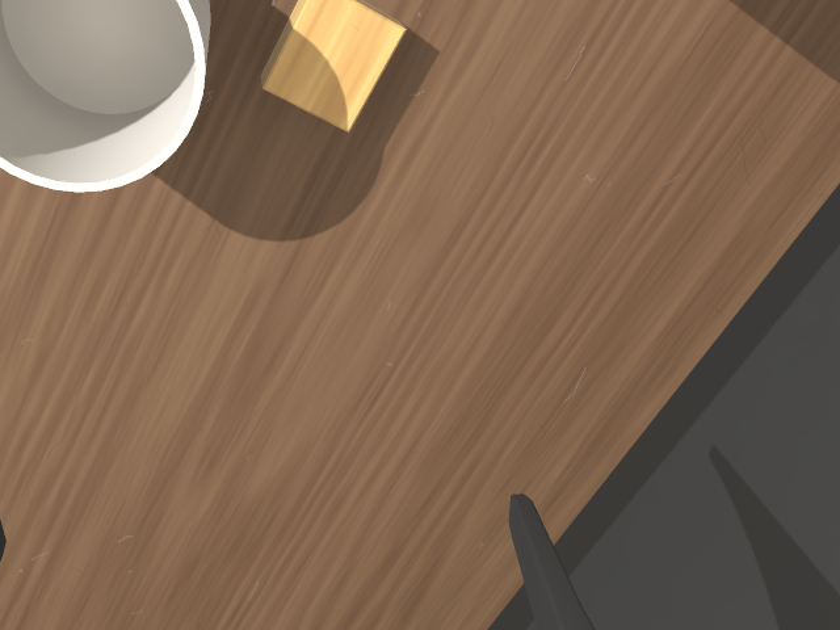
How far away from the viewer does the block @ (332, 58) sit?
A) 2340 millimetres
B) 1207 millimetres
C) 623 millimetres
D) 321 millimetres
D)
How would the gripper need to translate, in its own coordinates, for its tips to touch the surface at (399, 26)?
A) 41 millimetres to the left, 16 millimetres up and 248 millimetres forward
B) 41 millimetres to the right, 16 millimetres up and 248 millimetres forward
B)
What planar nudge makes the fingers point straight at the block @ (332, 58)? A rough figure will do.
16 millimetres to the right and 5 millimetres up
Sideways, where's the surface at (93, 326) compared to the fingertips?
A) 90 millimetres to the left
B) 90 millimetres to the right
A)
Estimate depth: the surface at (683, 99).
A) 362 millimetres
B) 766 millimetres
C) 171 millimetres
A)
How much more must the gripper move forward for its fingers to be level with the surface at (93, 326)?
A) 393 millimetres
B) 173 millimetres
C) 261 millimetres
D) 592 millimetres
C)
